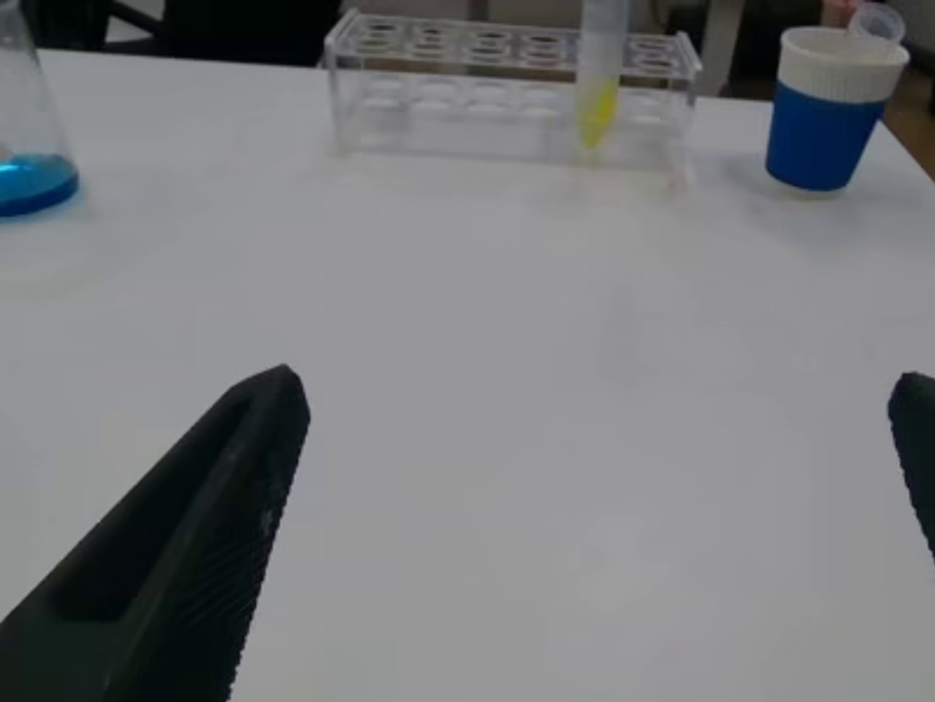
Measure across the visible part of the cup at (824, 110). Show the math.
Real size ≈ 6.6 cm
Opposite edges: (774, 98), (876, 123)
Size in pixels = sqrt((876 - 774)^2 + (123 - 98)^2) = 105 px
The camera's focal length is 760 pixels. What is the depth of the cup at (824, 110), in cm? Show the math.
Depth = focal length * real size / size in pixels = 760 * 6.6 / 105 = 47.8 cm
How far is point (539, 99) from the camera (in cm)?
53.2
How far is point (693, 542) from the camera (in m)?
0.290
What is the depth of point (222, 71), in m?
0.615
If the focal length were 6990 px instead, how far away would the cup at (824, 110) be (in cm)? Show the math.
Depth = focal length * real size / size in pixels = 6990 * 6.6 / 105 = 439.4 cm
